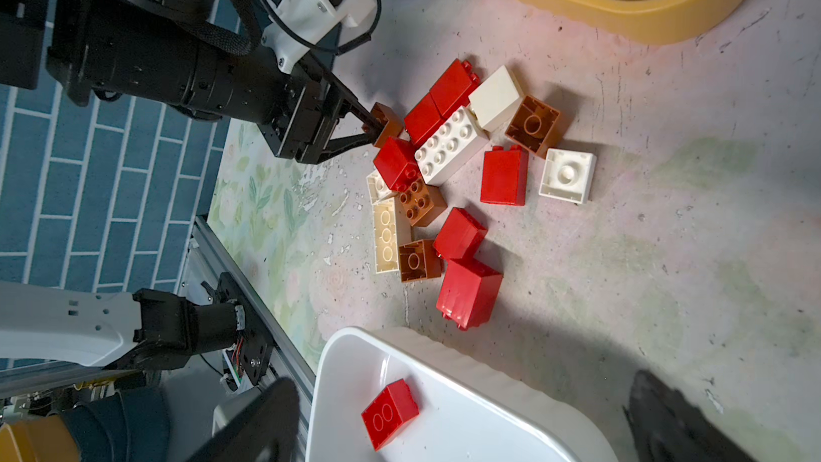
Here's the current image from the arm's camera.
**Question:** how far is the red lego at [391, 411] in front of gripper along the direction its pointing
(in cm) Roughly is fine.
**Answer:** 12

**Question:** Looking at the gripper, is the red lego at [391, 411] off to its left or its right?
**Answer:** left

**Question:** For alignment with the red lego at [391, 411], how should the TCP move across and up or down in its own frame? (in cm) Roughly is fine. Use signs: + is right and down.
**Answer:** [-5, 20]

